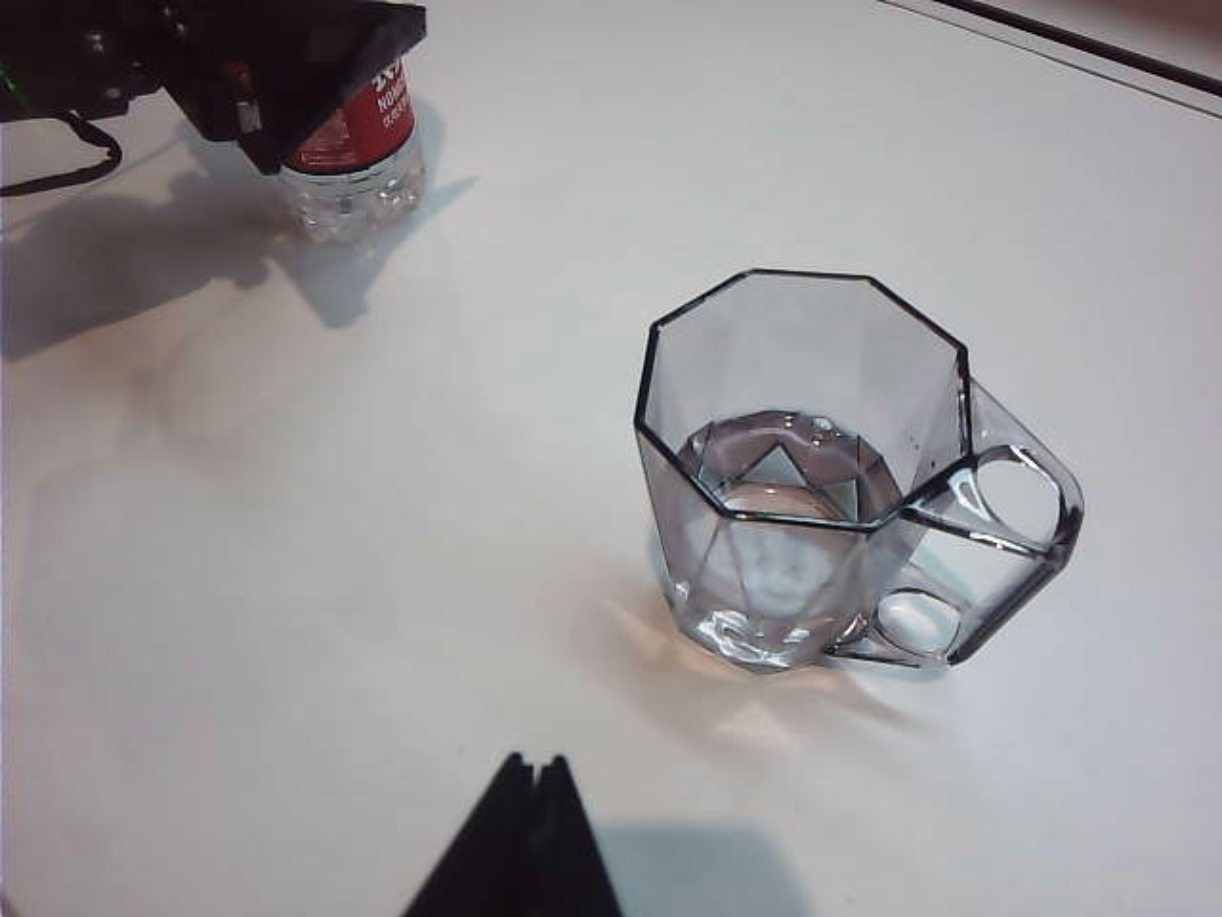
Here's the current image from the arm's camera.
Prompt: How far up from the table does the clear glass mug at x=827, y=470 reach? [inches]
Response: 4.1 inches

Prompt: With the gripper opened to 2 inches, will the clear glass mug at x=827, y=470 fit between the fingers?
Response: Nope

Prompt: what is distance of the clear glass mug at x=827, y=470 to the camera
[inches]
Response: 10.9 inches

